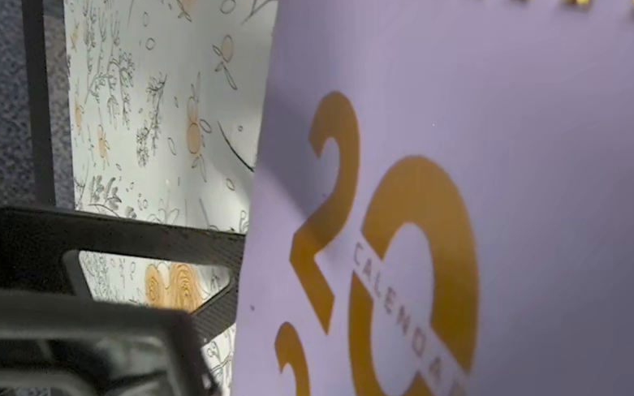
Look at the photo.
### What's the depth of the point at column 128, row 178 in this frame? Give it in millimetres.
I'd estimate 298mm.

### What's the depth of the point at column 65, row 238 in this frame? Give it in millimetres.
I'd estimate 165mm.

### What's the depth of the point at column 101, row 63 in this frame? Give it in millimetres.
I'd estimate 325mm.

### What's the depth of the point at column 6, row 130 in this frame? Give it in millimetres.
I'd estimate 467mm.

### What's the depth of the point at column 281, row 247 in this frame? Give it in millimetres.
I'd estimate 136mm.

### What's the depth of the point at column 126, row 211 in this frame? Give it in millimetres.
I'd estimate 306mm.

